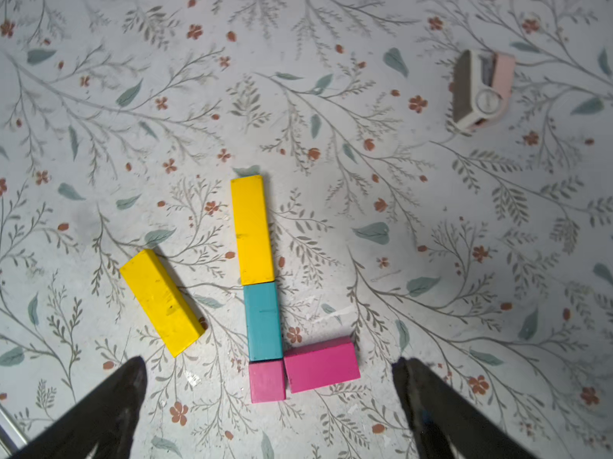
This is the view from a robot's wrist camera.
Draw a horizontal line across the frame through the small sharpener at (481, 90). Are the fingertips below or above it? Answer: In the frame, the fingertips are below the small sharpener at (481, 90).
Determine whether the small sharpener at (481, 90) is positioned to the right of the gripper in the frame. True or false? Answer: true
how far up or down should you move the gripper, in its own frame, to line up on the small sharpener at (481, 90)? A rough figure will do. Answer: It's 9 cm up in the gripper's frame.
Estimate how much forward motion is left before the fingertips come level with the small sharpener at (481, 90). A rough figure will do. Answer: It's 19 cm.
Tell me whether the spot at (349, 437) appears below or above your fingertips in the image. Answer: The spot at (349, 437) appears below the fingertips in the image.
